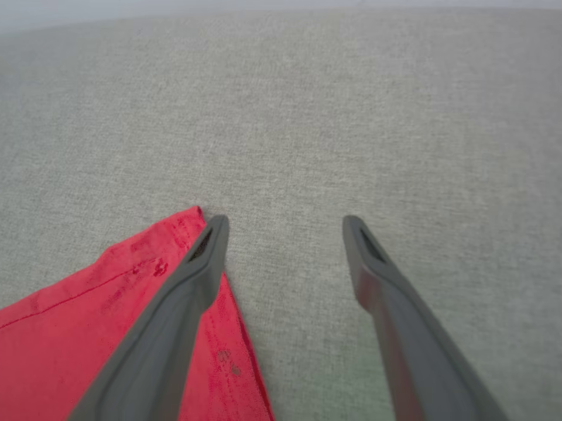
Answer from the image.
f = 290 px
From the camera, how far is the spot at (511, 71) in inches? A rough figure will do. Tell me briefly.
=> I'd say 8 inches.
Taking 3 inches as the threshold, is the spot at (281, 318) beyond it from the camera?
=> yes
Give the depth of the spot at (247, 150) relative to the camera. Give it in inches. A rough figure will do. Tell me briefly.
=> I'd estimate 7 inches.
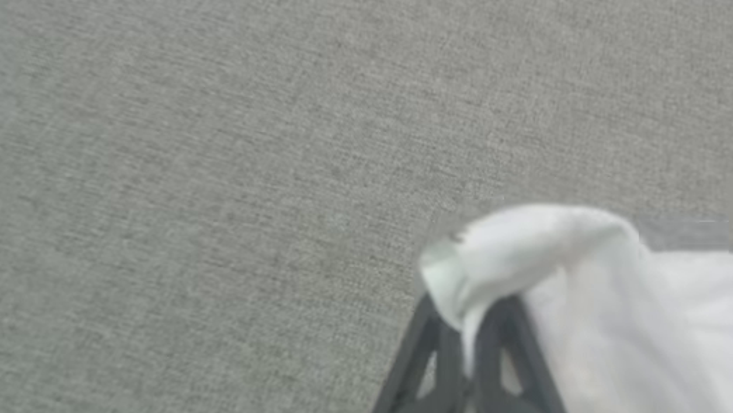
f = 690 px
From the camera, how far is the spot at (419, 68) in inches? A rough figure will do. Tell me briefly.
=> I'd say 9 inches.
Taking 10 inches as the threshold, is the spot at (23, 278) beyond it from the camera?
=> no
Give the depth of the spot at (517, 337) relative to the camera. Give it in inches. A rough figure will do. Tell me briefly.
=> I'd estimate 3 inches.
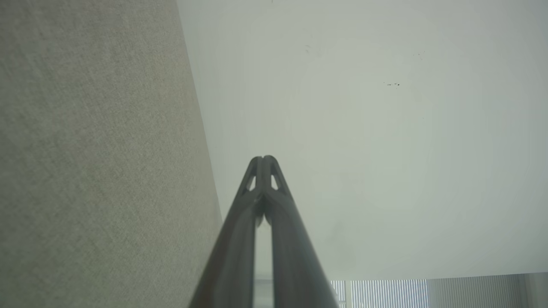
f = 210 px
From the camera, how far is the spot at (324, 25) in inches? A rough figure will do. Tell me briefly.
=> I'd say 20 inches.
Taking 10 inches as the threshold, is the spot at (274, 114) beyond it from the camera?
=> yes
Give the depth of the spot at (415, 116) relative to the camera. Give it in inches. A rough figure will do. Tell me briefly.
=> I'd estimate 24 inches.
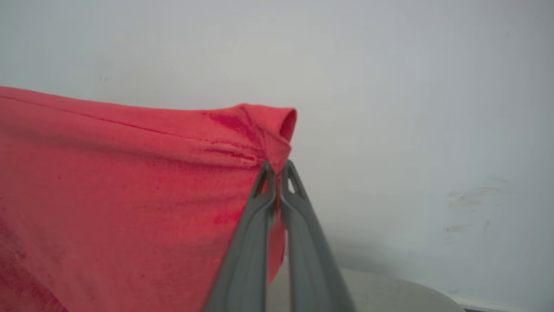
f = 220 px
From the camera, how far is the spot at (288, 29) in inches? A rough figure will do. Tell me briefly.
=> I'd say 12 inches.
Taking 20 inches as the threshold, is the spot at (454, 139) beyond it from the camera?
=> no
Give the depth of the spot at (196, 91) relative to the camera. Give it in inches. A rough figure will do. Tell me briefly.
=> I'd estimate 15 inches.
